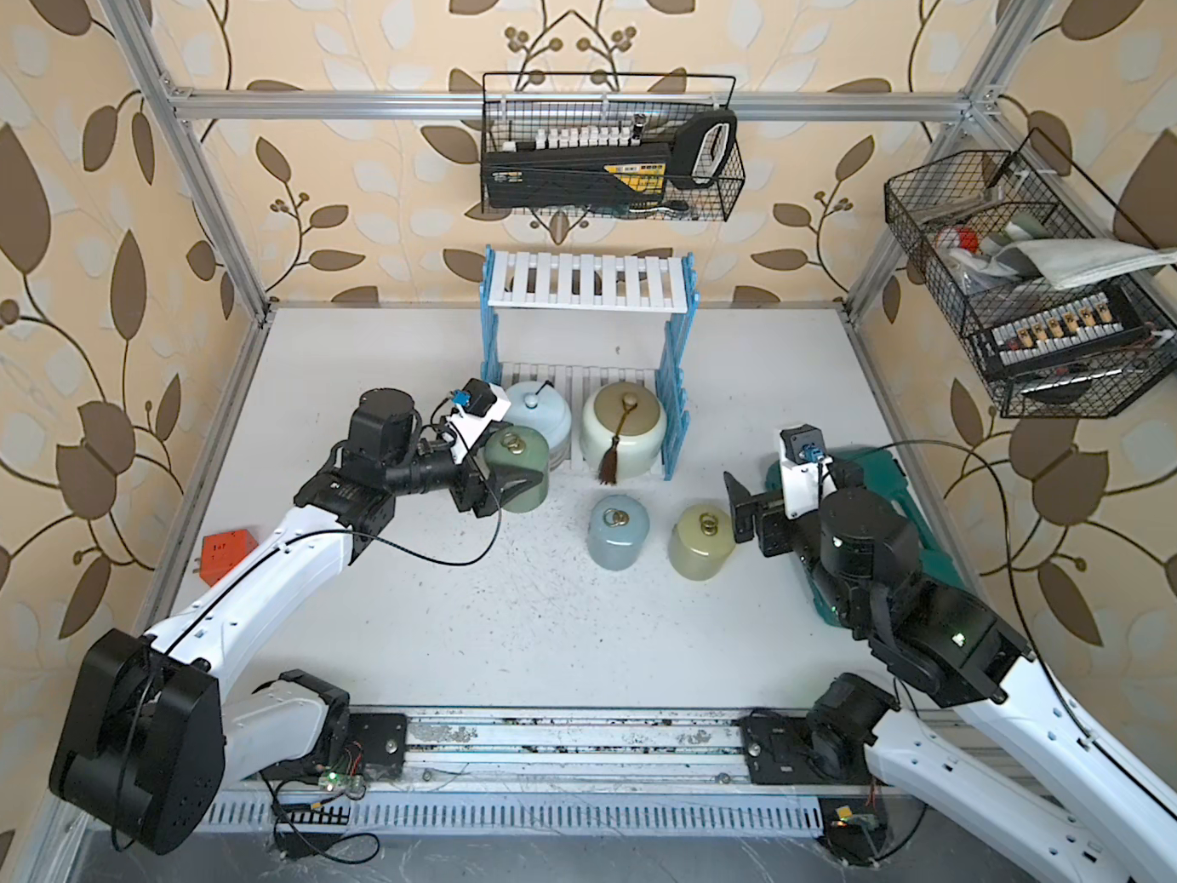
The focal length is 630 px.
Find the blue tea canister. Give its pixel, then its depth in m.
(618, 524), 0.845 m
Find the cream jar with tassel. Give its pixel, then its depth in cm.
(624, 425), 90.7 cm
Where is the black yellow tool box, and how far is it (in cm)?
(557, 174), 84.3 cm
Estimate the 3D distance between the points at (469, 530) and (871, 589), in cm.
56.1
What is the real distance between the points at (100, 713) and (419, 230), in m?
0.858
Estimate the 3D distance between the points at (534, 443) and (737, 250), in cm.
63.4
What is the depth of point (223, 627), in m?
0.458
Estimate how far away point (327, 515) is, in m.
0.581
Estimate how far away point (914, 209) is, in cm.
89.3
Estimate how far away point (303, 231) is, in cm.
113.5
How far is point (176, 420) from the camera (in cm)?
100.5
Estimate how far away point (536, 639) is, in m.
0.843
